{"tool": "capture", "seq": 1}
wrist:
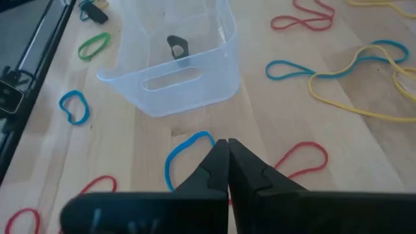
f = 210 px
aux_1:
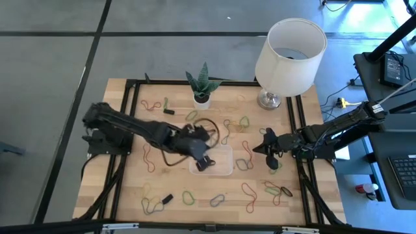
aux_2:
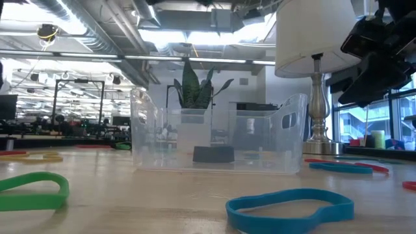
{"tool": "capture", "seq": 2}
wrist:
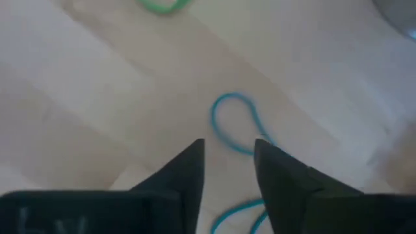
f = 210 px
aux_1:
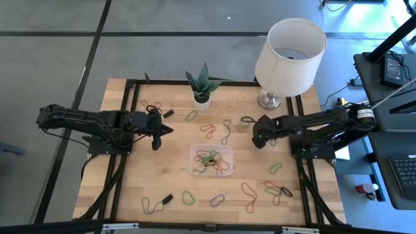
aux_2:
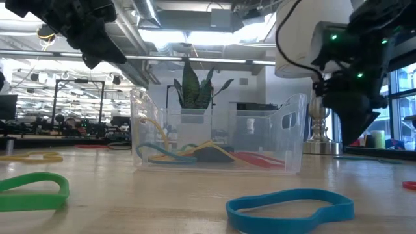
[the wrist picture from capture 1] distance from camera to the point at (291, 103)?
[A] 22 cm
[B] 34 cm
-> [A]
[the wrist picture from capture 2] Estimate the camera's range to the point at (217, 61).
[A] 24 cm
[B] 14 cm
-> [B]
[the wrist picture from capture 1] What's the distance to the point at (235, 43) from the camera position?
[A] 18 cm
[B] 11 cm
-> [A]
